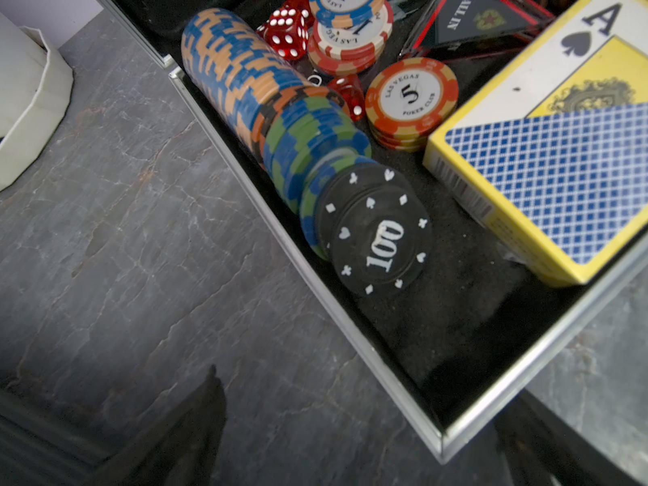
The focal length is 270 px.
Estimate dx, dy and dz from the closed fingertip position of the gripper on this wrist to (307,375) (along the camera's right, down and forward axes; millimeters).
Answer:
(-17, 4, 24)

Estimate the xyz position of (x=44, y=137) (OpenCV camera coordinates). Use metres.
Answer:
(-0.213, -0.076, 0.232)

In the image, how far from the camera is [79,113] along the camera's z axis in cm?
23.6

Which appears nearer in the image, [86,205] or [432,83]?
[432,83]

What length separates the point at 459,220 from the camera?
116mm

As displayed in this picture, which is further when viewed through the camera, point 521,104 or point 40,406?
point 40,406

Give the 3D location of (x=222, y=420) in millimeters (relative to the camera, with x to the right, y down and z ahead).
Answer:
(-35, 58, 100)

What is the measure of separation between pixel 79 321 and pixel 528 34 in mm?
273

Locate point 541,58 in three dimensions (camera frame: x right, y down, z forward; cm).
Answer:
(8.5, -6.7, 9.7)

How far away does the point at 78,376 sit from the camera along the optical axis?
0.157m

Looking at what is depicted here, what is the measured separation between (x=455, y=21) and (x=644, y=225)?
122 mm

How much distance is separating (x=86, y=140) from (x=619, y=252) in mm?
313

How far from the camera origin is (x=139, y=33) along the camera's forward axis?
146 millimetres

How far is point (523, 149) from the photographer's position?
89 millimetres

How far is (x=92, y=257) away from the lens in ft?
0.595

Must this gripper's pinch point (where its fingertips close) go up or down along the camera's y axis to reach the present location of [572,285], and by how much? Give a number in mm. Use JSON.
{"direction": "up", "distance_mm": 37}

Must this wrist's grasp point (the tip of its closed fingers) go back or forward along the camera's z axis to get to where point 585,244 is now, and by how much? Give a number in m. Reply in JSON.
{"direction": "back", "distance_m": 0.020}

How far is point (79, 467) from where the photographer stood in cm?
11.0

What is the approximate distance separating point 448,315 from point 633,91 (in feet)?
0.319

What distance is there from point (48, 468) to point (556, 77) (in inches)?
8.90

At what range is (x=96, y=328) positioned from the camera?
16.4 centimetres

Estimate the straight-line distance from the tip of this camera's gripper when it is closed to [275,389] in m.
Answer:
0.042

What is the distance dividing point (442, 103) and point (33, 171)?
11.56 inches

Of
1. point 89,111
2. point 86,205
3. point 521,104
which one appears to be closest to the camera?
point 521,104

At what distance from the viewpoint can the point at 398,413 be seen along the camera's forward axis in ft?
0.340

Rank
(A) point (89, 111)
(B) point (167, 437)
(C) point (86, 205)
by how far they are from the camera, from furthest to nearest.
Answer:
1. (A) point (89, 111)
2. (C) point (86, 205)
3. (B) point (167, 437)

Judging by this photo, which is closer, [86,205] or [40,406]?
[40,406]
